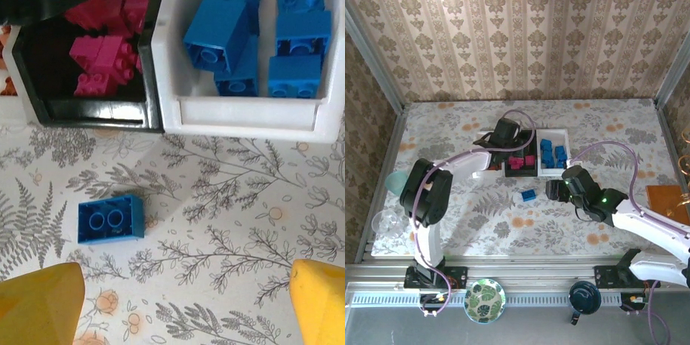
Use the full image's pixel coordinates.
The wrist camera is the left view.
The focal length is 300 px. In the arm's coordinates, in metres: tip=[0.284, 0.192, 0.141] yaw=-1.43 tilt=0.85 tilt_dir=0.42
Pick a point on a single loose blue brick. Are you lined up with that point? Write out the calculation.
Single loose blue brick: pixel (111, 219)
Where the gripper would land if lowered vertically: (239, 277)
Offset right in the picture ≈ -0.092 m
Offset up in the picture ≈ 0.043 m
Picture right, in the arm's axes = (cos(yaw), sin(yaw)) = (cos(-1.43), sin(-1.43)) = (0.140, -0.990)
Picture up, in the arm's axes = (-sin(yaw), cos(yaw)) = (0.990, 0.140)
Move = offset right × picture right + offset up × picture up = -0.092 × (0.140, -0.990) + 0.043 × (0.990, 0.140) = (0.030, 0.097) m
Goal = tip + move = (0.284, 0.192) + (0.030, 0.097) = (0.314, 0.289) m
Distance to move = √(0.030² + 0.097²) = 0.102 m
Lined up (within 0.02 m)? 0.102 ≥ 0.02, so no
